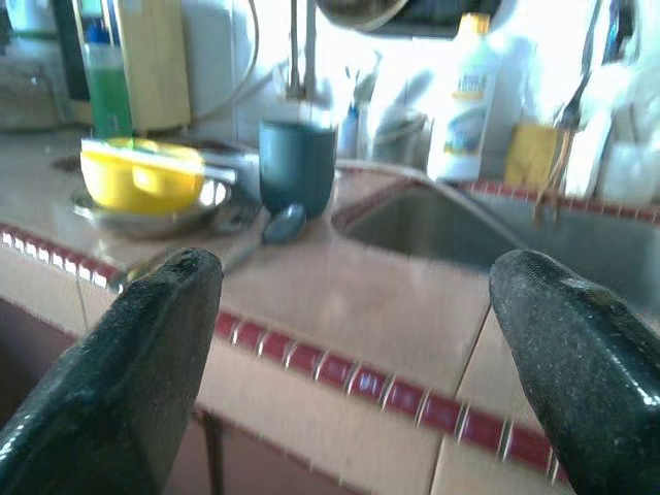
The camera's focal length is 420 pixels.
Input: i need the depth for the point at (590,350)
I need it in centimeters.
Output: 6.5 centimeters
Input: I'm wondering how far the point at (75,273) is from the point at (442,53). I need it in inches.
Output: 24.3 inches
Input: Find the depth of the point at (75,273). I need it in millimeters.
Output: 324 millimeters
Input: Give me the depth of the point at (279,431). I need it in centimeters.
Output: 25.3 centimeters
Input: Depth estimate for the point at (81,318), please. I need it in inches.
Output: 13.4 inches
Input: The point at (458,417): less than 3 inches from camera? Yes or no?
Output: No
